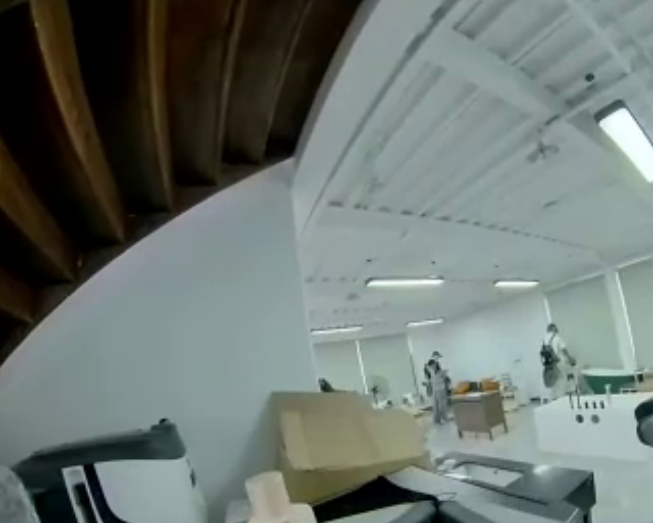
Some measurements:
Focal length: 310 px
Operator: How do pixel x=370, y=97 and pixel x=531, y=213 compare, which is closer to the camera?
Robot: Pixel x=370, y=97
Operator: How do pixel x=631, y=466 and pixel x=498, y=223 compare, which is closer to the camera?
Robot: Pixel x=631, y=466
Operator: How do pixel x=509, y=119 and pixel x=280, y=507 compare, which is closer to the camera?
Robot: Pixel x=280, y=507
Operator: Tell me the distance between the camera and pixel x=392, y=99.
Robot: 145 centimetres
Operator: I'd like to know the distance between pixel x=370, y=97 and pixel x=531, y=213.
Robot: 252 centimetres
Operator: In three-dimensional space, how far apart are pixel x=498, y=223 and pixel x=509, y=119?
Robot: 167 centimetres
